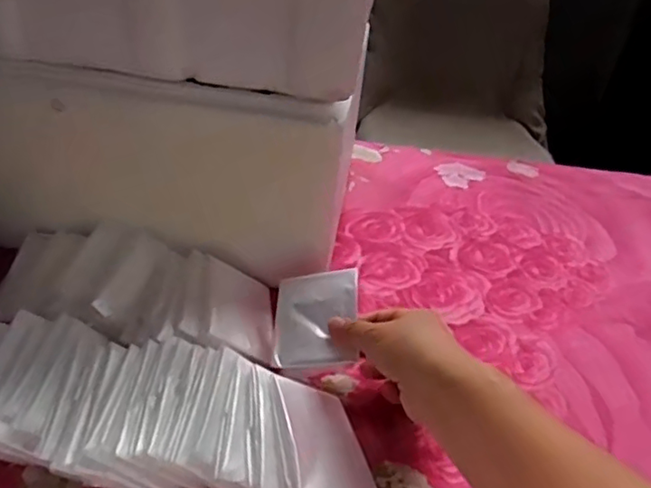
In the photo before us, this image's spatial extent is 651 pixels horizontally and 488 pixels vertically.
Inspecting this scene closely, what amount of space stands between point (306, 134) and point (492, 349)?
0.752 ft

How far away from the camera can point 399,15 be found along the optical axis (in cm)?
134.2

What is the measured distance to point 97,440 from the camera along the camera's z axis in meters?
0.349

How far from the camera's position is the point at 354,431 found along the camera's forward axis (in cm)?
41.5

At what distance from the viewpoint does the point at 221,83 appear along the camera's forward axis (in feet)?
1.439

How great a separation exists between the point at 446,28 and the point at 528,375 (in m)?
1.023

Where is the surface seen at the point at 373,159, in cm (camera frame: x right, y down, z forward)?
(5.8, -10.2, 73.5)

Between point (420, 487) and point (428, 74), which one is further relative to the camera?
point (428, 74)

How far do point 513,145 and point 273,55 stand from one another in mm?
967

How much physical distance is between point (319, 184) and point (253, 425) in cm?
18.4

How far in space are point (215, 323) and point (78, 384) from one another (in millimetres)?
98

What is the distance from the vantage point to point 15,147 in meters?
0.479

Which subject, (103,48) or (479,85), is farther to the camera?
(479,85)

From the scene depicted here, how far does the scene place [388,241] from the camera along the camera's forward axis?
0.596m

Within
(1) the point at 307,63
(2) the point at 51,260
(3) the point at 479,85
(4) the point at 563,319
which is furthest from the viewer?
(3) the point at 479,85

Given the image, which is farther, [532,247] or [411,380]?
[532,247]

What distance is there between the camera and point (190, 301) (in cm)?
44.8

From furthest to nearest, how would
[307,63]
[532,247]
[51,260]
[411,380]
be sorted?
[532,247], [51,260], [307,63], [411,380]

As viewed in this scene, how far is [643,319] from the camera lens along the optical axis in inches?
21.46

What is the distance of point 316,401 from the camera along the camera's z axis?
1.356ft

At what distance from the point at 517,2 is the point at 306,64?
1.006 m

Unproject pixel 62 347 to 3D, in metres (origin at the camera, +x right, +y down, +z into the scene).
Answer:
(-0.173, 0.068, 0.401)

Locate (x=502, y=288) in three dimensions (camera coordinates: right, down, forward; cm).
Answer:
(16.3, 4.1, 56.3)
